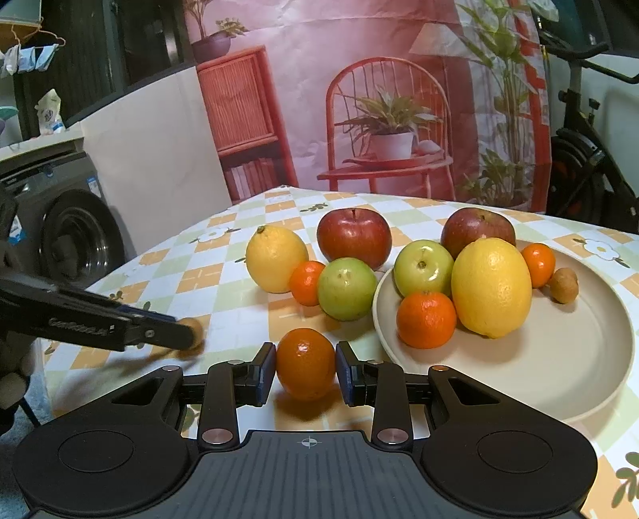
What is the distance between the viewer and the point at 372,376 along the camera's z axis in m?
0.101

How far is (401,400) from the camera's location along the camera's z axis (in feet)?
0.236

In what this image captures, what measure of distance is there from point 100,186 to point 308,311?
1.314 m

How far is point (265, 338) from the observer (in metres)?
0.225

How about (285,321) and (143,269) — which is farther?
(143,269)

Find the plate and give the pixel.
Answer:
[559,375]

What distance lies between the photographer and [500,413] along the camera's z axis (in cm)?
5.6

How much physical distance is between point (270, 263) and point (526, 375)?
0.206 meters

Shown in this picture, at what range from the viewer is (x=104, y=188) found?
1.072 m

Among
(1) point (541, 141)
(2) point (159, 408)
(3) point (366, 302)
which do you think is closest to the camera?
(2) point (159, 408)

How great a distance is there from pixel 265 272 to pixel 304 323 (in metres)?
0.054

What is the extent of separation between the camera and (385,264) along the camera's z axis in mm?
283

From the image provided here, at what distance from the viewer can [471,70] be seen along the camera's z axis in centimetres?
68.6

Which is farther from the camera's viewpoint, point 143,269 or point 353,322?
point 143,269

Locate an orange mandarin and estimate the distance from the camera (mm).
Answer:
(306, 363), 135 mm

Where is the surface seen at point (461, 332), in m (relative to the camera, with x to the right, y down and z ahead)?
(0.104, 0.036, 0.180)

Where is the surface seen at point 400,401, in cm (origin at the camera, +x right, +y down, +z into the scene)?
(2.5, 3.2, 7.1)

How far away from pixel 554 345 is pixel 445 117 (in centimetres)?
89.5

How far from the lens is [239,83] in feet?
2.291
